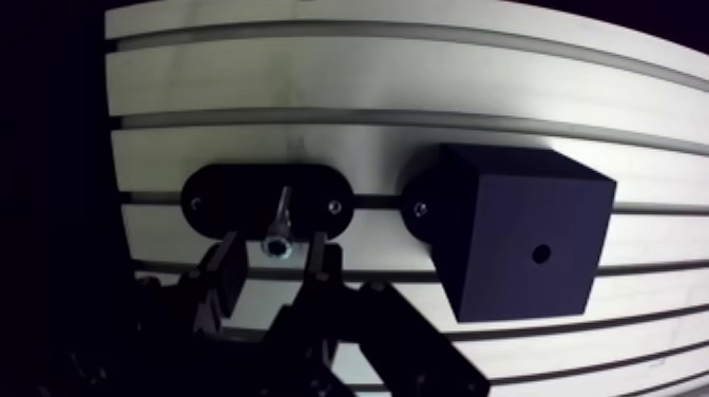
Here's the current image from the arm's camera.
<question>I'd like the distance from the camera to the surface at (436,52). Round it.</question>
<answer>21 cm.</answer>
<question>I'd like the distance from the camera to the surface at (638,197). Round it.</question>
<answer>24 cm.</answer>
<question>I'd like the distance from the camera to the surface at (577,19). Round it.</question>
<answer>20 cm.</answer>
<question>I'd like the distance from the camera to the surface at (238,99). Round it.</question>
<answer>22 cm.</answer>
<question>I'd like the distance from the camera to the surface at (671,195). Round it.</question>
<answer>24 cm.</answer>
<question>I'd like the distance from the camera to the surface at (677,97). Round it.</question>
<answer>21 cm.</answer>
